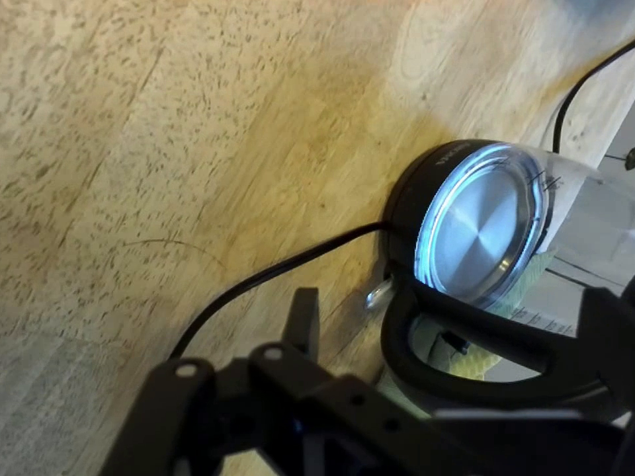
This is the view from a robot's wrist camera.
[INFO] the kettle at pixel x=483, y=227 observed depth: 391 millimetres
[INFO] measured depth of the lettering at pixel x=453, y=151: 358 millimetres
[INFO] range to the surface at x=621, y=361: 127 millimetres
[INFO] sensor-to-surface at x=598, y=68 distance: 477 millimetres
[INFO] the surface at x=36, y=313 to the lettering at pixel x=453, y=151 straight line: 288 millimetres
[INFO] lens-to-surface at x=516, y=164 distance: 381 millimetres
